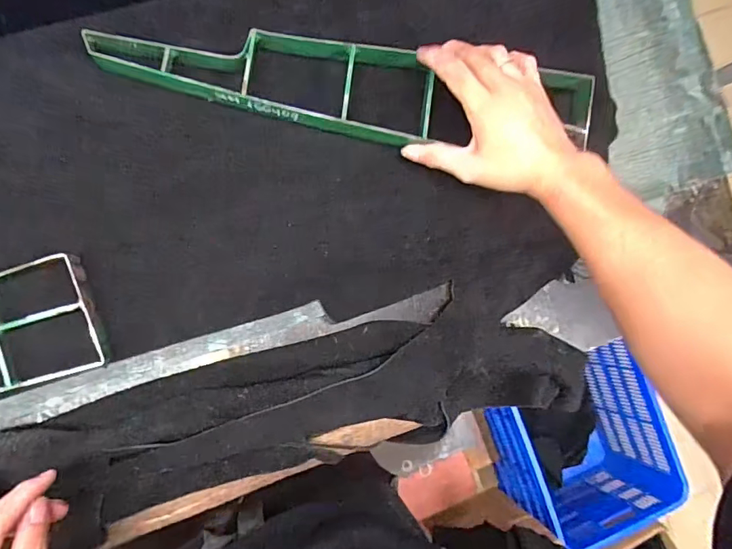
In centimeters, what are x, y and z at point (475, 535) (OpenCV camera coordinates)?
(28.4, 69.1, 128.1)

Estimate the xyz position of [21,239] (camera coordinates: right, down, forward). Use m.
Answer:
(-0.320, -0.032, 0.410)

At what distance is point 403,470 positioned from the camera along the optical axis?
140.0cm

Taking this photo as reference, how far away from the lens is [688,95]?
0.56 m

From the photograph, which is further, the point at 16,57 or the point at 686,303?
the point at 16,57

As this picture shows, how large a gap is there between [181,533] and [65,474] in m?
0.15

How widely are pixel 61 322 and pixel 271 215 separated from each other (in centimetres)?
20.9

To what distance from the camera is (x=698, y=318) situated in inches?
13.64

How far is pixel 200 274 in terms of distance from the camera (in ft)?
1.46

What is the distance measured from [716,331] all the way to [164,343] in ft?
1.42

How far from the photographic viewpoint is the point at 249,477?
44.3 centimetres

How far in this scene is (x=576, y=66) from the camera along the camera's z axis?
537mm

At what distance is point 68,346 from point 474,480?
4.770 feet

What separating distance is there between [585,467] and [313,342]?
57.84 inches

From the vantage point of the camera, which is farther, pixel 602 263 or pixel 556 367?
pixel 556 367

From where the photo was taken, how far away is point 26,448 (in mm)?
399

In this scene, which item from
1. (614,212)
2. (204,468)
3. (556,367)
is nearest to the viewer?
(614,212)

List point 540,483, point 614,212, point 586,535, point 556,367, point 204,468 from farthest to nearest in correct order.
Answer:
point 586,535
point 540,483
point 556,367
point 204,468
point 614,212

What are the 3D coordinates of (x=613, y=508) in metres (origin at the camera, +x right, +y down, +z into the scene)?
(0.713, 0.682, 1.450)

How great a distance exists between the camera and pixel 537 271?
541 mm

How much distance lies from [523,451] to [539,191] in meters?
1.09

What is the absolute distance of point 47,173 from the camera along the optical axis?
412 millimetres

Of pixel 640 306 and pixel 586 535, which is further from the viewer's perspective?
pixel 586 535
